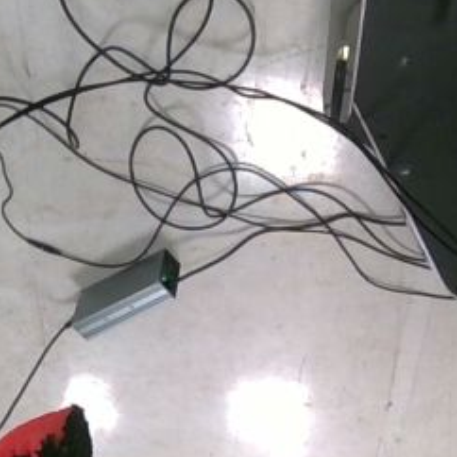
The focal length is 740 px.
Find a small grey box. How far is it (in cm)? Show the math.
Position in the image: (148, 282)
Edge pixels: (71, 319), (178, 267)
Span in the image = sqrt((178 - 71)**2 + (319 - 267)**2) = 119 px
Real span ~ 21.8 cm
Depth = focal length * real span / span in the image = 740 * 21.8 / 119 = 135.6 cm
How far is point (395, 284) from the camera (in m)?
1.439
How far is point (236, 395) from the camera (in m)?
1.632
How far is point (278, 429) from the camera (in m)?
1.708
